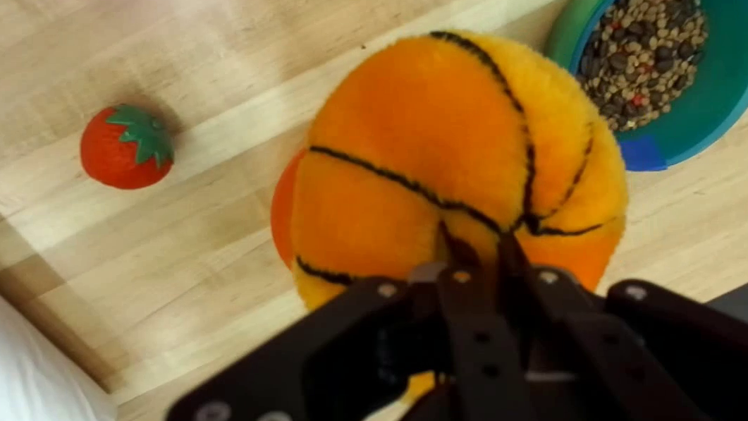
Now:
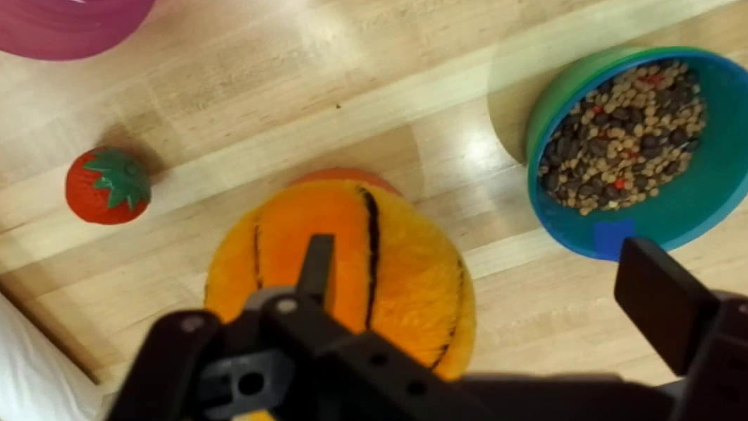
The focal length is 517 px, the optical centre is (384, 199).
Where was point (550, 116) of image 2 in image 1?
[581, 25]
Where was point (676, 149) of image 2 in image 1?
[684, 62]
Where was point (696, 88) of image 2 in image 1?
[697, 0]
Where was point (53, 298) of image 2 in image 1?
[58, 295]
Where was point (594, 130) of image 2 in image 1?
[613, 46]
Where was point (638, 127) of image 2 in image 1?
[652, 40]
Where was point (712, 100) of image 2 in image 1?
[712, 9]
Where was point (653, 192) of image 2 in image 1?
[666, 109]
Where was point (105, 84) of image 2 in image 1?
[119, 37]
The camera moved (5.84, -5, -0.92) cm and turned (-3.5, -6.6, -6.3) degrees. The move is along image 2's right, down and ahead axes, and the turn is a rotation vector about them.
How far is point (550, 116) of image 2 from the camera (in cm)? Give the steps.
Match in image 1: (581, 25)
Lens distortion: small
Corrected for the turn = (581, 25) rotated by (3.5, 6.6, 6.3) degrees = (680, 6)
Disparity in x = 680 - 550 = 130 px
Pixels from centre = 680 - 384 = 296 px
Depth = (focal length × move right - pixels from centre × move ahead) / disparity = (517 × 5.84 - 296 × (-0.92)) / 130 = (3019.28 - (-272.32)) / 130 = 3291.6 / 130 = 25.3 cm
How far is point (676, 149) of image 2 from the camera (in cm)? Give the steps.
Match in image 1: (684, 62)
Lens distortion: small
Corrected for the turn = (684, 62) rotated by (3.5, 6.6, 6.3) degrees = (793, 56)
Disparity in x = 793 - 676 = 117 px
Pixels from centre = 793 - 384 = 409 px
Depth = (focal length × move right - pixels from centre × move ahead) / disparity = (517 × 5.84 - 409 × (-0.92)) / 117 = (3019.28 - (-376.28)) / 117 = 3395.56 / 117 = 29.0 cm
